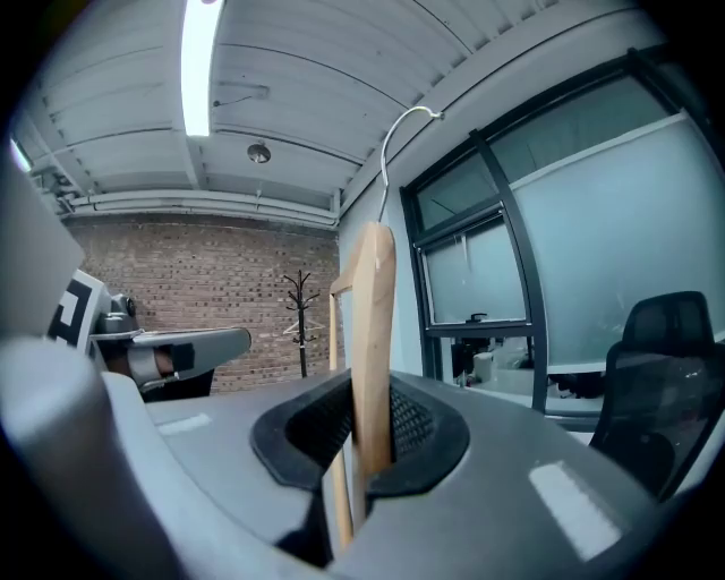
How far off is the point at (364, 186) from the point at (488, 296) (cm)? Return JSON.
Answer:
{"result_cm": 164.6}
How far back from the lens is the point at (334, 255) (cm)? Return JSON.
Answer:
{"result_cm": 236.0}
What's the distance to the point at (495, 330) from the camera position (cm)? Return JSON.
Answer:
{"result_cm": 94.0}
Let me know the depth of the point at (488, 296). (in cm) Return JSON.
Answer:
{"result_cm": 105.9}
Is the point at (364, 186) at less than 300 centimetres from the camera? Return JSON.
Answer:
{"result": true}
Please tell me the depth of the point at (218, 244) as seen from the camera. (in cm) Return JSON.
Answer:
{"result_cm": 155.6}
